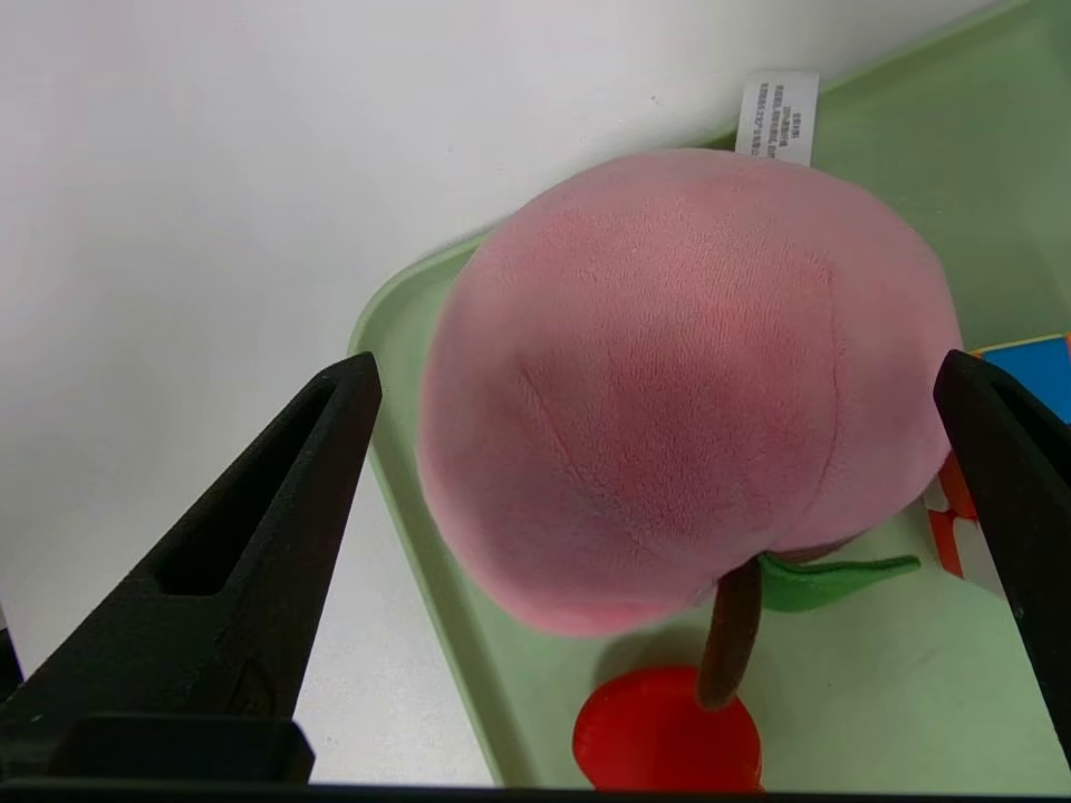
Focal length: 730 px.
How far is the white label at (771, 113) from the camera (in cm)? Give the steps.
Actual span: about 2.1 cm
Endpoints: (740, 109), (816, 120)
Span in the image = sqrt((816 - 740)^2 + (120 - 109)^2) = 77 px
Distance = focal length * actual span / span in the image = 730 * 2.1 / 77 = 19.9 cm
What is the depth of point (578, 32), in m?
0.221
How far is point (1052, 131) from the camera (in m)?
0.204
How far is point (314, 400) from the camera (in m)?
0.104
